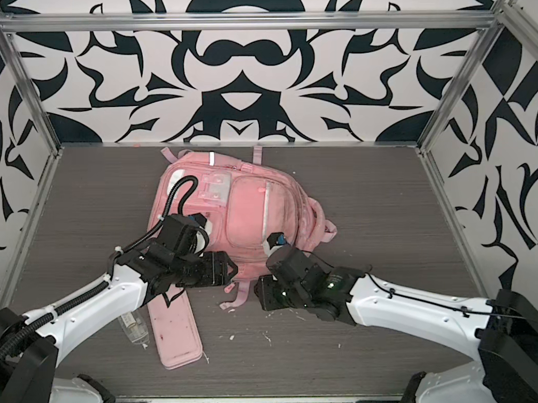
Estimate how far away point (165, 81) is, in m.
1.121
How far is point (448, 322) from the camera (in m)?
0.483
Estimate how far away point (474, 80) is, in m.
1.060
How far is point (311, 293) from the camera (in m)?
0.650
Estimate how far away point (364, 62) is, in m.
1.067
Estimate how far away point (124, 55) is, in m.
1.048
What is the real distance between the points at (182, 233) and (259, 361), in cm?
36.4
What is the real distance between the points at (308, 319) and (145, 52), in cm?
78.6
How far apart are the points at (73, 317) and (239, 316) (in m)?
0.488
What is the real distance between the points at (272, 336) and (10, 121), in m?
0.865
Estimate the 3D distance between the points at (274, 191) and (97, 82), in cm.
58.4
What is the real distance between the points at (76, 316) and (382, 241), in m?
0.815
